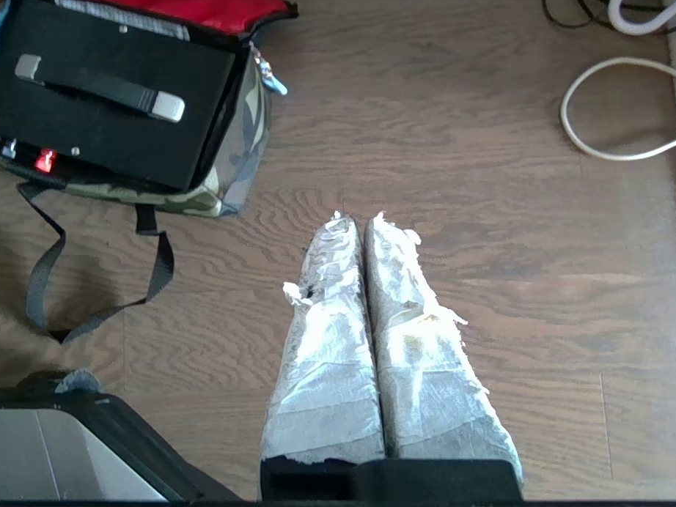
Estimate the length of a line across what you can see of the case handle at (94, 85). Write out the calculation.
Actual size ≈ 19.6 cm
Opposite edges: (17, 63), (183, 111)
Apparent size = √((183 - 17)² + (111 - 63)²) = 173 px
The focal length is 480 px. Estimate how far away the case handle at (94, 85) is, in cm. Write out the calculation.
Distance = focal length × actual size / apparent size = 480 × 19.6 / 173 = 54.4 cm
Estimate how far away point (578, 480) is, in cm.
59.2
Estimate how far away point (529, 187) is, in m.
0.629
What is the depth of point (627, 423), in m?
0.596
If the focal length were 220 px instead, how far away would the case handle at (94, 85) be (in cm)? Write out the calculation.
Distance = focal length × actual size / apparent size = 220 × 19.6 / 173 = 24.9 cm
